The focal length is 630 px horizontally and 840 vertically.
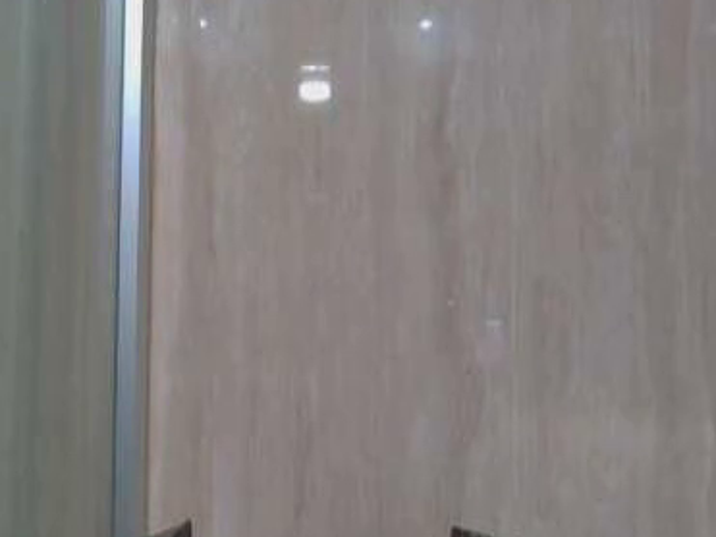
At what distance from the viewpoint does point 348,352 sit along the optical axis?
2.407 feet

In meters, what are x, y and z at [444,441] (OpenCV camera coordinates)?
(0.097, 0.150, 0.713)

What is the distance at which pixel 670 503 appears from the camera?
0.701 m

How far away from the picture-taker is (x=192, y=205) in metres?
0.760

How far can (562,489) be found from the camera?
70.2cm

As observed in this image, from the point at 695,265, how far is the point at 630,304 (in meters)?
0.078

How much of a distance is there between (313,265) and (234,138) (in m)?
0.158

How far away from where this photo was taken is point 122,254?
0.685 m

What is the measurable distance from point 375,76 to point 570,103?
0.233m

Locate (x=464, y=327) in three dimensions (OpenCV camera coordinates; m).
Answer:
(0.121, 0.054, 0.737)

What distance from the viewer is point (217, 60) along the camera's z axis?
79.7 cm

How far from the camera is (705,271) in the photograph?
73.3 cm

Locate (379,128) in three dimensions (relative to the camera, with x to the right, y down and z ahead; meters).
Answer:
(0.023, -0.126, 0.786)

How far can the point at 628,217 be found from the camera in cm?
74.9

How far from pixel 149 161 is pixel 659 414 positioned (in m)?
0.619

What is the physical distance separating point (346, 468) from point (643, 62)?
20.06 inches

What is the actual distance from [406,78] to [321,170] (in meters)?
0.136

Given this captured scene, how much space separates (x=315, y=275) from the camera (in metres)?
0.752
